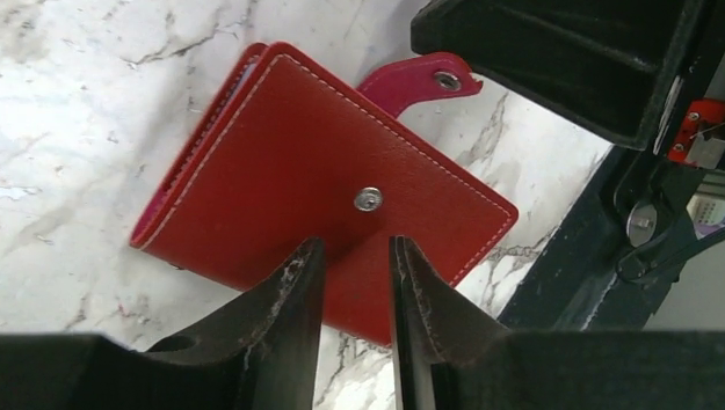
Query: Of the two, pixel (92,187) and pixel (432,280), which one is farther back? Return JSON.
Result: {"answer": "pixel (92,187)"}
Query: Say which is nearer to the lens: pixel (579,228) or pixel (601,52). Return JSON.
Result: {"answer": "pixel (601,52)"}
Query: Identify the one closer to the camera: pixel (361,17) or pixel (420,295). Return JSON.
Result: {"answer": "pixel (420,295)"}
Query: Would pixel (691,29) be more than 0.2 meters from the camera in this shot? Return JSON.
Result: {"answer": false}
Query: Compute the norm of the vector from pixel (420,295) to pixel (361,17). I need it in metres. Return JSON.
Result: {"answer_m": 0.125}
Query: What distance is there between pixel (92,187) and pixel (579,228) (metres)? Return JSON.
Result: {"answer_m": 0.237}
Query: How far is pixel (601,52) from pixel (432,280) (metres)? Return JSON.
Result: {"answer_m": 0.074}
